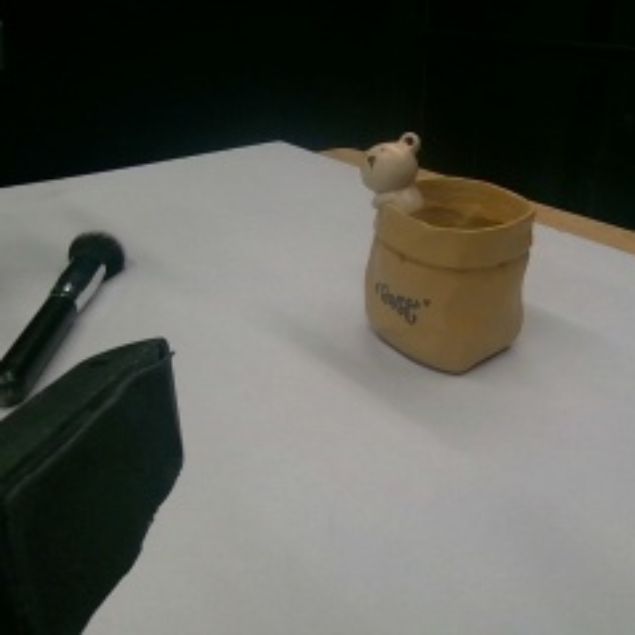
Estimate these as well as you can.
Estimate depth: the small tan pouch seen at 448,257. 25.5 centimeters
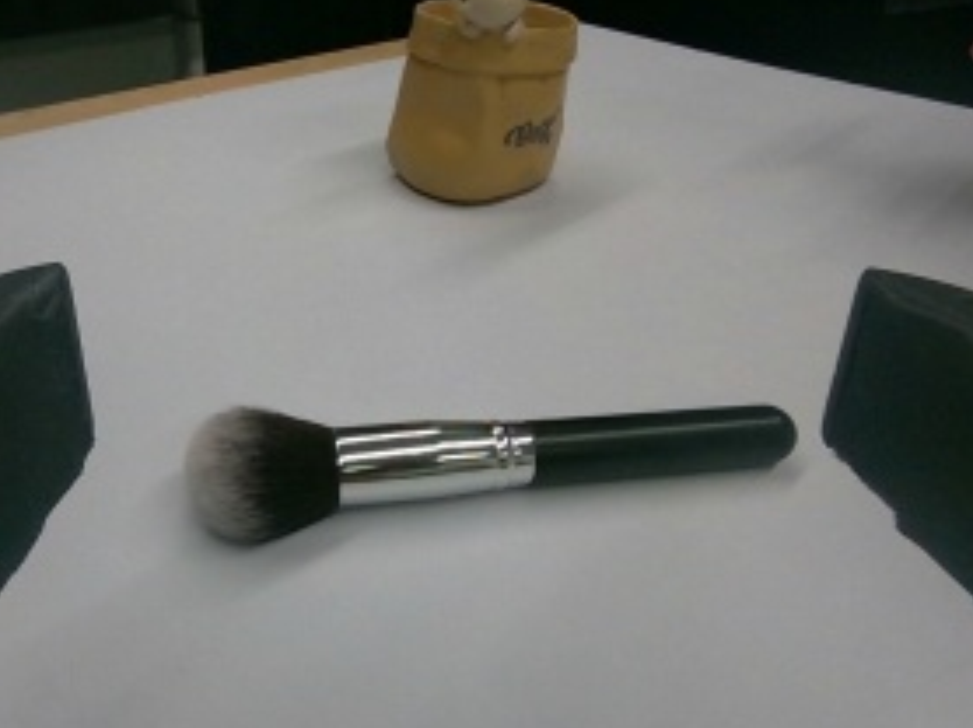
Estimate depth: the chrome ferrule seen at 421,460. 18.9 centimeters
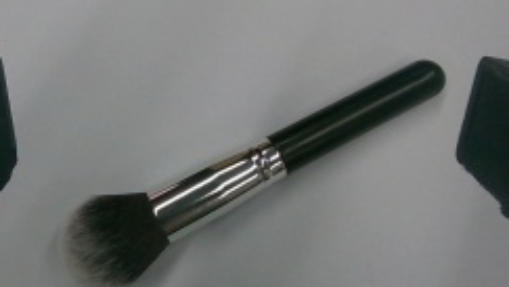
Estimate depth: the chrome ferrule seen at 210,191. 16.7 centimeters
